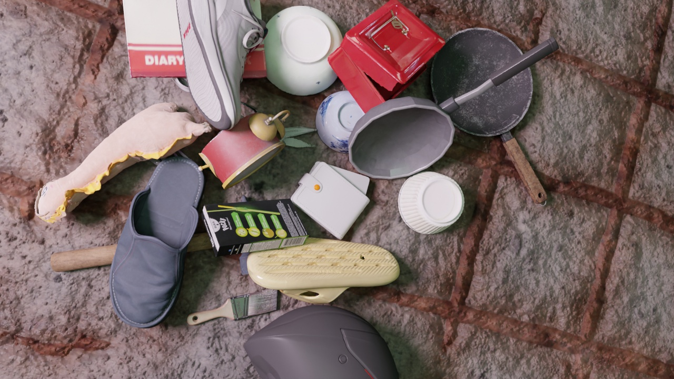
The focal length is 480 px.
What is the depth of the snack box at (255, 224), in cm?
75.3
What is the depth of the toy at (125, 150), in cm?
72.2
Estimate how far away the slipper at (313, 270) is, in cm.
79.6
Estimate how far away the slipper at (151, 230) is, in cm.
71.5
